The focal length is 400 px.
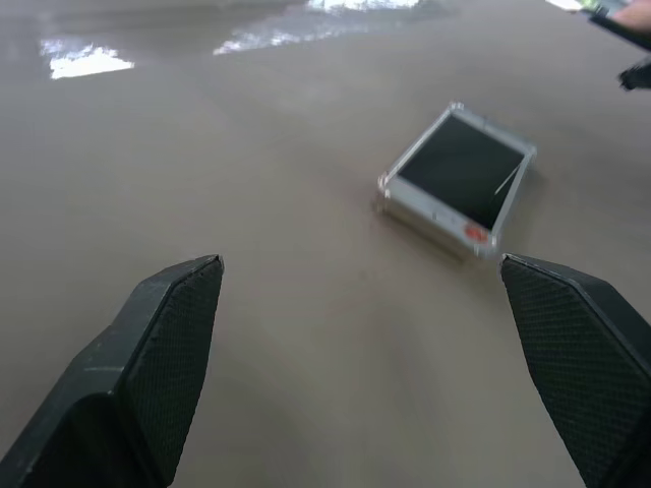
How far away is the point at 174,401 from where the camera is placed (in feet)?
0.228

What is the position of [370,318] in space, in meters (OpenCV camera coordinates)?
(0.016, 0.025, 0.139)

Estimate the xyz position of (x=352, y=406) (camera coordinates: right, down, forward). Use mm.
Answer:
(8, 46, 115)

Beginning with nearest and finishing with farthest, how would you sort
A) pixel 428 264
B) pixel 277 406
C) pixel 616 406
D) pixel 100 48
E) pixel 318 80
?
pixel 616 406, pixel 277 406, pixel 428 264, pixel 100 48, pixel 318 80

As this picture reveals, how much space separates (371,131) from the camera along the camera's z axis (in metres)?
0.220

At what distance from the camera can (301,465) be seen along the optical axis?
95 mm

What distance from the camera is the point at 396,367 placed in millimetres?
128

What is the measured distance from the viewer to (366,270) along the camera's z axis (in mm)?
154

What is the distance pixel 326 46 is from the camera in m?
0.274

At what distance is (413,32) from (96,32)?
0.768ft

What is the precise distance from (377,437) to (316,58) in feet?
0.754

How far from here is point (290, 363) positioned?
0.115 metres

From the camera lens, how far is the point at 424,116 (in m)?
0.247

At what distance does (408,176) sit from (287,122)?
0.067 m

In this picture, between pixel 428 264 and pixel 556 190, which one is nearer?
pixel 428 264

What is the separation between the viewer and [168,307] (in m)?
0.069

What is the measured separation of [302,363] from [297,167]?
0.318 ft

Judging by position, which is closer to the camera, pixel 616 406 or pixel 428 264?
pixel 616 406

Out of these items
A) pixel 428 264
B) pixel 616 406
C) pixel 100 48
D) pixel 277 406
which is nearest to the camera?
pixel 616 406

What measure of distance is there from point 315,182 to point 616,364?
0.138 metres

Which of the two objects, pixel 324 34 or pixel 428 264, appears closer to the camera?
pixel 428 264

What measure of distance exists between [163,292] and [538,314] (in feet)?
0.247

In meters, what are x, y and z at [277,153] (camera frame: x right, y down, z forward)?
(-0.022, -0.043, 0.186)
